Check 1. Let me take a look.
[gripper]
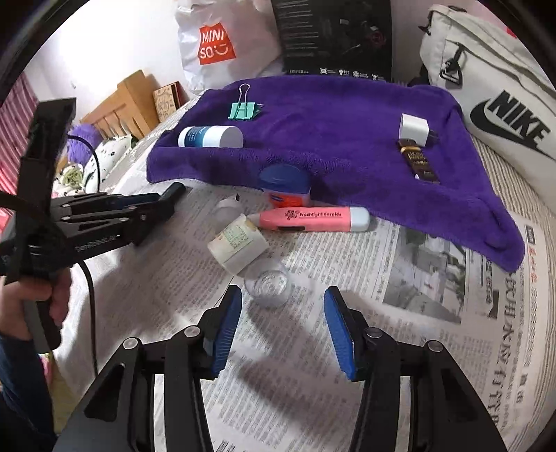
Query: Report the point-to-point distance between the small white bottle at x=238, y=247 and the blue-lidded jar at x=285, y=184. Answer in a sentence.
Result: Between the small white bottle at x=238, y=247 and the blue-lidded jar at x=285, y=184, the distance is 51 millimetres.
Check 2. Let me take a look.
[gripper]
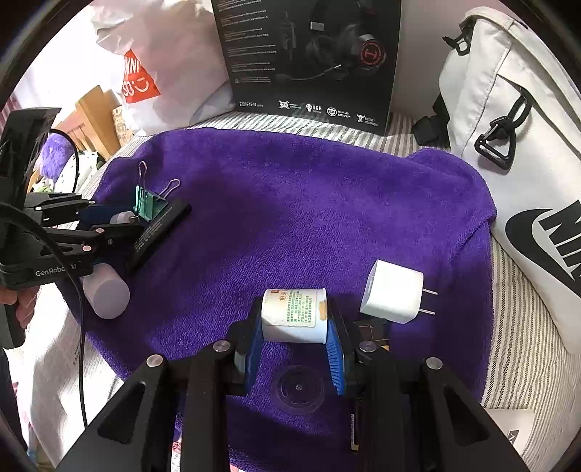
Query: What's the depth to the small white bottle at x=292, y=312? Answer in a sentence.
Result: The estimated depth of the small white bottle at x=292, y=312 from the camera is 101 millimetres.
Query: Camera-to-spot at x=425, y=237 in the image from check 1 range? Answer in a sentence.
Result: The camera's distance to the spot at x=425, y=237 in the image from check 1 comes out to 132 millimetres.
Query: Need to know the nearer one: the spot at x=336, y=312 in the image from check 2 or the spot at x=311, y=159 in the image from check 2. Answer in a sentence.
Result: Measured from the camera, the closer of the spot at x=336, y=312 in the image from check 2 and the spot at x=311, y=159 in the image from check 2 is the spot at x=336, y=312 in the image from check 2.
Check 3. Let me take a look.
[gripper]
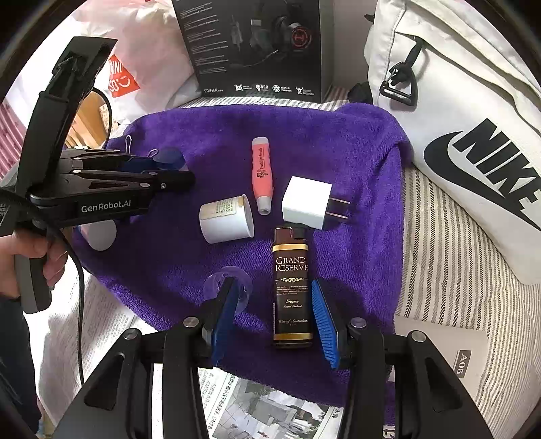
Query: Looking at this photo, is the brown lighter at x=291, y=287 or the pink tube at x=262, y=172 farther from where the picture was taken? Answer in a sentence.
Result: Of the brown lighter at x=291, y=287 and the pink tube at x=262, y=172, the more distant from the viewpoint is the pink tube.
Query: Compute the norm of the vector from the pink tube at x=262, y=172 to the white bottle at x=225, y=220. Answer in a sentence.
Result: From the pink tube at x=262, y=172 to the white bottle at x=225, y=220 it is 58 millimetres.
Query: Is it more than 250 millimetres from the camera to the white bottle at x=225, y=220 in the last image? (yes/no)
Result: No.
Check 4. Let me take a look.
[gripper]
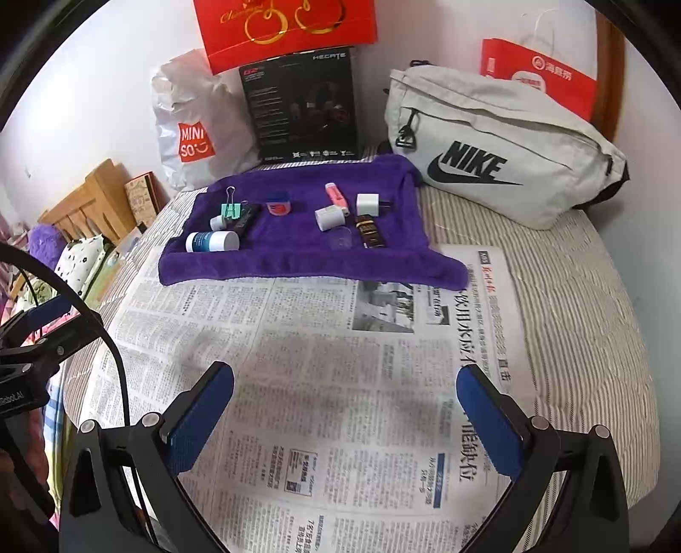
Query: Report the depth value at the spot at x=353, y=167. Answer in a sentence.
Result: In this image, the depth of the spot at x=353, y=167 is roughly 390 millimetres.
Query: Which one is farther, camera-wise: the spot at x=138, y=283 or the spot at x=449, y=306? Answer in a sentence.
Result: Looking at the spot at x=138, y=283 and the spot at x=449, y=306, the one further back is the spot at x=138, y=283.
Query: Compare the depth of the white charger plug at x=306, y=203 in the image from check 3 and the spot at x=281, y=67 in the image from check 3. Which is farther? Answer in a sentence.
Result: Ranking the white charger plug at x=306, y=203 in the image from check 3 and the spot at x=281, y=67 in the image from check 3 by depth, the farther comes out as the spot at x=281, y=67 in the image from check 3.
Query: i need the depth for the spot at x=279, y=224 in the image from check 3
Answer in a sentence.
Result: The camera is separated from the spot at x=279, y=224 in the image from check 3 by 152 millimetres.
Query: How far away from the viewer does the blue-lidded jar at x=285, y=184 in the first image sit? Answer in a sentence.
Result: From the lens, the blue-lidded jar at x=285, y=184 in the first image is about 139 millimetres away.
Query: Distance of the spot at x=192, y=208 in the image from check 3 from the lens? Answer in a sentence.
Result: Looking through the camera, the spot at x=192, y=208 in the image from check 3 is about 170 millimetres away.
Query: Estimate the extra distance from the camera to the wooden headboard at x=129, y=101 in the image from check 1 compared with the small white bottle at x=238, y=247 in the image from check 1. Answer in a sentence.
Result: With the small white bottle at x=238, y=247 in the image from check 1 set to zero depth, the wooden headboard at x=129, y=101 in the image from check 1 sits at 442 millimetres.
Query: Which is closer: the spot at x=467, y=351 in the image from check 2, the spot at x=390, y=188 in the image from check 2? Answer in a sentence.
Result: Weighing the spot at x=467, y=351 in the image from check 2 against the spot at x=390, y=188 in the image from check 2 for camera distance, the nearer is the spot at x=467, y=351 in the image from check 2.
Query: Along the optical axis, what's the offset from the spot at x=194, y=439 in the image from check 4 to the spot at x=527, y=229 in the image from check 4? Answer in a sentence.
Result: The spot at x=527, y=229 in the image from check 4 sits deeper in the scene than the spot at x=194, y=439 in the image from check 4, by 257 millimetres.
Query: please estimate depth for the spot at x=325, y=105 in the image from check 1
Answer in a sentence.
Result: The distance between the lens and the spot at x=325, y=105 in the image from check 1 is 247 millimetres.
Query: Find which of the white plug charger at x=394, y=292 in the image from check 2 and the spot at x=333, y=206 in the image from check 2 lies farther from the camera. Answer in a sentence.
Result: Comparing how far the white plug charger at x=394, y=292 in the image from check 2 and the spot at x=333, y=206 in the image from check 2 are from the camera, the farther is the spot at x=333, y=206 in the image from check 2.
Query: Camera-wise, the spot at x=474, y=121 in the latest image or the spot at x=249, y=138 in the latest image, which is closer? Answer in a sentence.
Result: Measured from the camera, the closer of the spot at x=474, y=121 in the latest image and the spot at x=249, y=138 in the latest image is the spot at x=474, y=121 in the latest image.
